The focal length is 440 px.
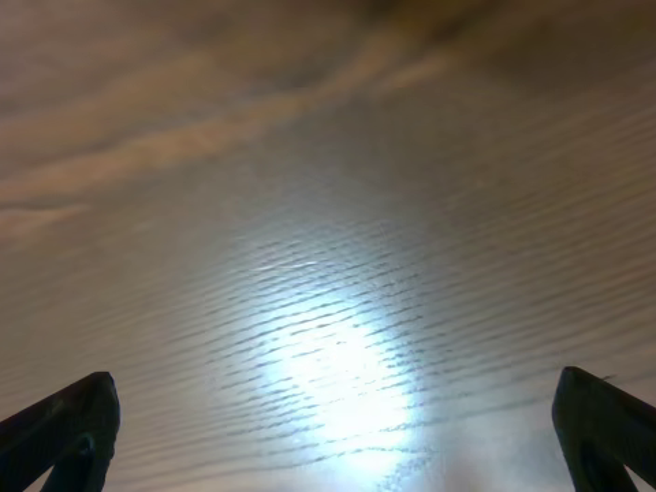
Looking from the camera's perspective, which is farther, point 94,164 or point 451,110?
point 94,164

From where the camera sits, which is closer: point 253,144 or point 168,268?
point 253,144

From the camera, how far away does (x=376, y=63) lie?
17.8 centimetres

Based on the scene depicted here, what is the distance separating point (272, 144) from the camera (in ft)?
0.628

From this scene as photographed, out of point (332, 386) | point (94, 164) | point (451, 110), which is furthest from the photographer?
point (332, 386)

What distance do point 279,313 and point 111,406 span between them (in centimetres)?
12.1

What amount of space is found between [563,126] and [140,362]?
0.227 metres

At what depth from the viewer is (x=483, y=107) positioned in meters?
0.180

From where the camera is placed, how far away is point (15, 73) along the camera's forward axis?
192 millimetres

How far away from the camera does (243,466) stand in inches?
9.53

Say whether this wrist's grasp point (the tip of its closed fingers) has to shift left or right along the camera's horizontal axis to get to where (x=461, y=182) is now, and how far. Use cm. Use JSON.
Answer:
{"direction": "right", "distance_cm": 5.6}

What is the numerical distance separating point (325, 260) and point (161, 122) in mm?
94

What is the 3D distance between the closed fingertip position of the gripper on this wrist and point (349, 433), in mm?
149

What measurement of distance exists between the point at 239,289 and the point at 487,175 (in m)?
0.123

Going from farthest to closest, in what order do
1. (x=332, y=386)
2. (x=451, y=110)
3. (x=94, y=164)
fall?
(x=332, y=386)
(x=94, y=164)
(x=451, y=110)

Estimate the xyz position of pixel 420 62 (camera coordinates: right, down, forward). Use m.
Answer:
(0.037, -0.074, 0.177)

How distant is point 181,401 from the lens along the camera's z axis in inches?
9.19

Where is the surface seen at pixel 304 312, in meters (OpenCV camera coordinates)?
(-0.011, 0.032, 0.212)

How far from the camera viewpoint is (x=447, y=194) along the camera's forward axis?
0.191m

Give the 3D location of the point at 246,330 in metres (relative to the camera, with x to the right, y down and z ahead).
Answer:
(-0.040, 0.041, 0.218)

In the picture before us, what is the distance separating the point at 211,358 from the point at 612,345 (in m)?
0.193

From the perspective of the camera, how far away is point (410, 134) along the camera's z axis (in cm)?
18.5

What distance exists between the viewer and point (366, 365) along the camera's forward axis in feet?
0.714

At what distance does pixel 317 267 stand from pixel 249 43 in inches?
3.93

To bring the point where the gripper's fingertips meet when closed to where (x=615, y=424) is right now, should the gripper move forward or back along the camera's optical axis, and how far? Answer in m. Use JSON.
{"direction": "back", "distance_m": 0.023}

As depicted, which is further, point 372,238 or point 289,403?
point 289,403

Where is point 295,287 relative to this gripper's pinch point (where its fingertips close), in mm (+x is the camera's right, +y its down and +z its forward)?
(-16, -15, 114)
